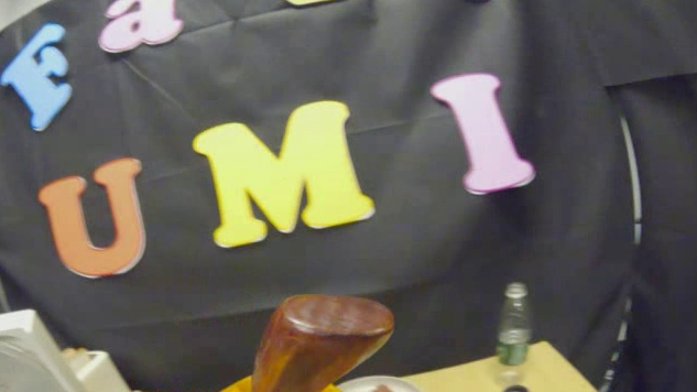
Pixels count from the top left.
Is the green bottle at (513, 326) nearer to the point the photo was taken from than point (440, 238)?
Yes
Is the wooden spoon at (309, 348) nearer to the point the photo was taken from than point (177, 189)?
Yes
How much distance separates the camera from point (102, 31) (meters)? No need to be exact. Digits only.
0.72
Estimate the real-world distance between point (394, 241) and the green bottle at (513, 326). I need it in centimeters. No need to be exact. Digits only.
32
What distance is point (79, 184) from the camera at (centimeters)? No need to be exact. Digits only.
68
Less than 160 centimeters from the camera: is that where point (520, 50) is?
Yes
